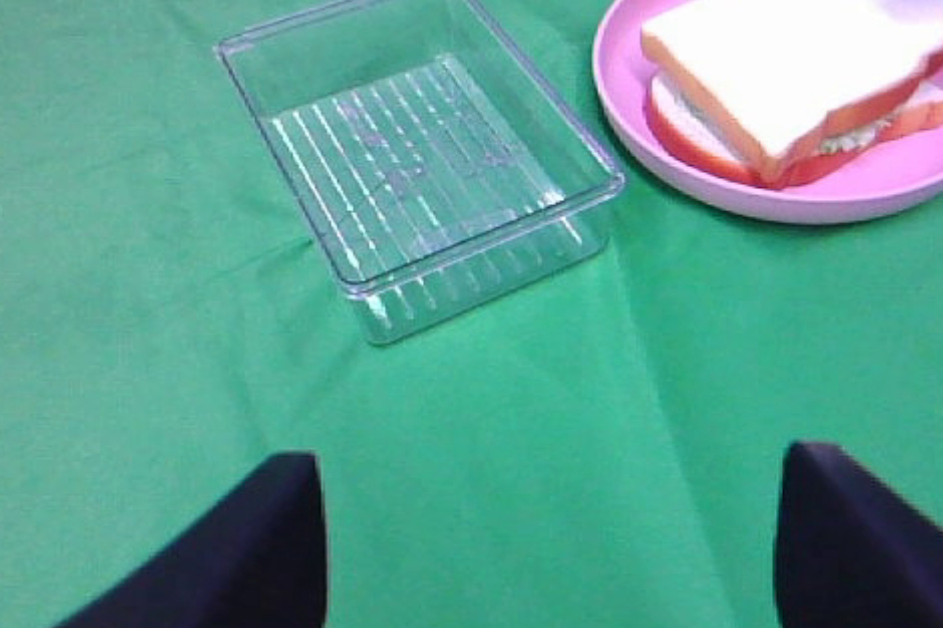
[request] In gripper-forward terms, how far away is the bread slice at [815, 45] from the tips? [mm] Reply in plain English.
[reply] The forward distance from the fingertips along the tool axis to the bread slice at [815, 45] is 394 mm.
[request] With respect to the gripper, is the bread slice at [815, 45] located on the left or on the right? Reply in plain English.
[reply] The lateral correction needed for the bread slice at [815, 45] is to the right.
